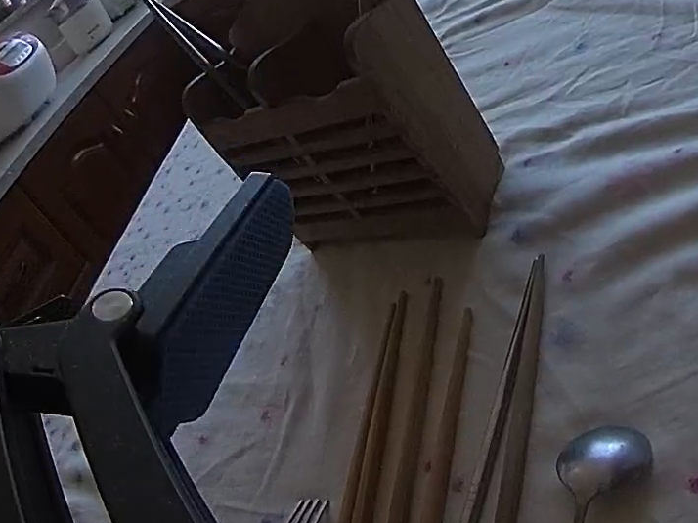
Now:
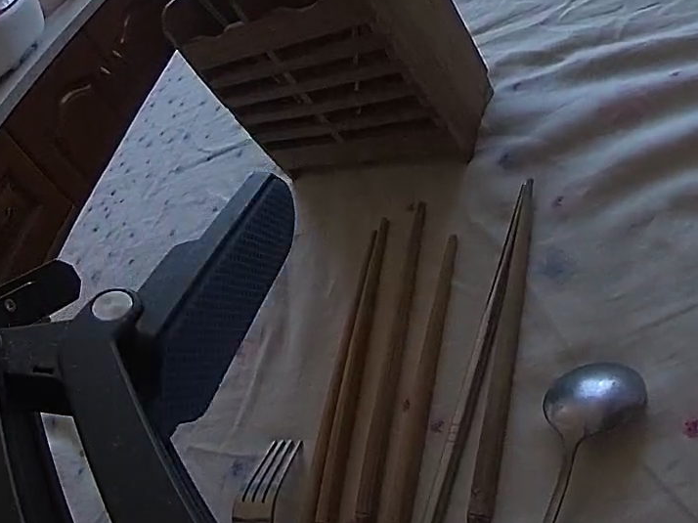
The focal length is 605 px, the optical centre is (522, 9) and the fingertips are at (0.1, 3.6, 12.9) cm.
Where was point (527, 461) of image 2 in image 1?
[542, 517]
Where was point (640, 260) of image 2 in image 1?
[645, 330]
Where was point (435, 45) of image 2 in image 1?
[447, 126]
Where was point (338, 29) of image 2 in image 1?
[354, 117]
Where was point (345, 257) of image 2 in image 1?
[366, 327]
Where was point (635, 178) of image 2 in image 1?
[640, 253]
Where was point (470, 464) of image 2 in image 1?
[489, 520]
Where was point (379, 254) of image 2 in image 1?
[399, 326]
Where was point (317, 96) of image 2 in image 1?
[334, 176]
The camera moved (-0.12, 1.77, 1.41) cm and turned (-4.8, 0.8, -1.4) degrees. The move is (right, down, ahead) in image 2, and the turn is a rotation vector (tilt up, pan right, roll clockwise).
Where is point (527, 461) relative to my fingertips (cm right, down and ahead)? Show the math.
Same point in image 1: (542, 517)
Lens distortion: too large to triangulate
Depth ≈ 16.7 cm
Right of the camera ≈ 0.2 cm
Down from the camera ≈ 15.8 cm
Offset = (right, down, depth) - fingertips = (0.2, 15.8, 16.7) - (0.1, 3.6, 12.9) = (0.1, 12.2, 3.8) cm
Would the fingertips close on that exact spot? no
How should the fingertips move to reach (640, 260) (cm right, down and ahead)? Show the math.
Same point in image 1: (645, 330)
Lens distortion: too large to triangulate
Depth ≈ 22.3 cm
Right of the camera ≈ 4.7 cm
Down from the camera ≈ 10.0 cm
Offset = (right, down, depth) - fingertips = (4.7, 10.0, 22.3) - (0.1, 3.6, 12.9) = (4.6, 6.4, 9.4) cm
Would the fingertips close on that exact spot? no
